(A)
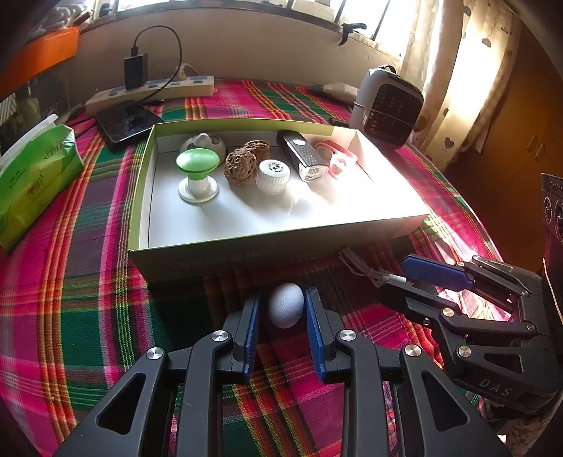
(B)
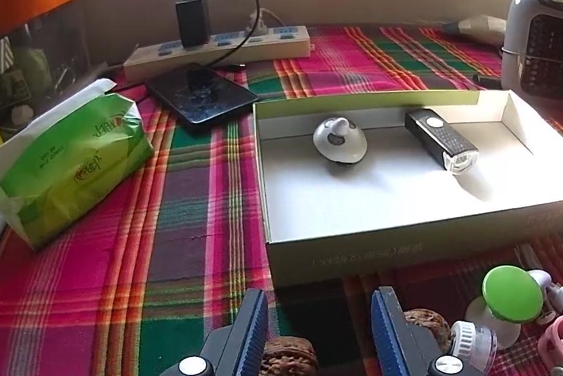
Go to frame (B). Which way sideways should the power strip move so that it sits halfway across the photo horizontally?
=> right
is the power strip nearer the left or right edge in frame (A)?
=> left
